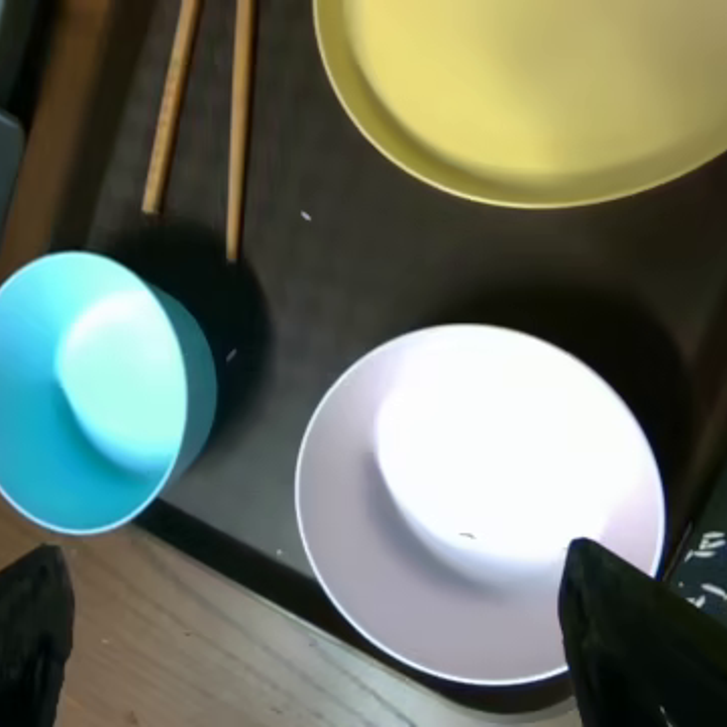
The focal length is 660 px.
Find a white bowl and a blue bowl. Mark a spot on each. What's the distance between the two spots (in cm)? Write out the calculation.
White bowl: at (477, 457), depth ≈ 25.3 cm
Blue bowl: at (91, 364), depth ≈ 32.7 cm
Offset across the image ≈ 17.6 cm
Depth offset = 32.7 − 25.3 = 7.4 cm
Distance = √(offset across the image² + depth offset²) = √(17.6² + 7.4²) = 19.1 cm
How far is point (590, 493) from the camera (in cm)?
22.3
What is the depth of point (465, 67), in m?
0.258
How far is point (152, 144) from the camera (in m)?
0.315
